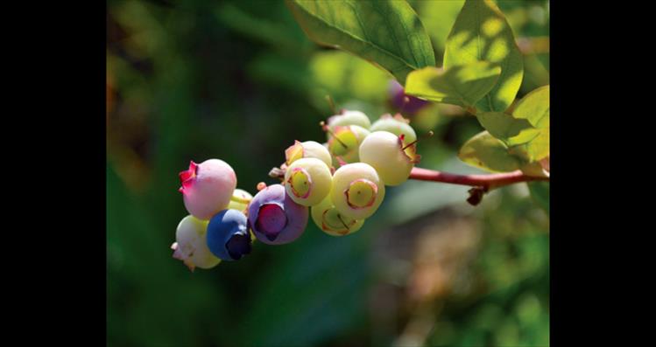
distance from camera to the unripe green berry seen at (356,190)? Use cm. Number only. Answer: 20.5
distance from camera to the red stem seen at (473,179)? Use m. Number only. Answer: 0.230
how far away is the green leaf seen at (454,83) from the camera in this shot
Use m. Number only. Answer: 0.197
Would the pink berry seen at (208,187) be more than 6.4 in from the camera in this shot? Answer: Yes.
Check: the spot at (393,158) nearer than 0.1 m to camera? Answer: No.
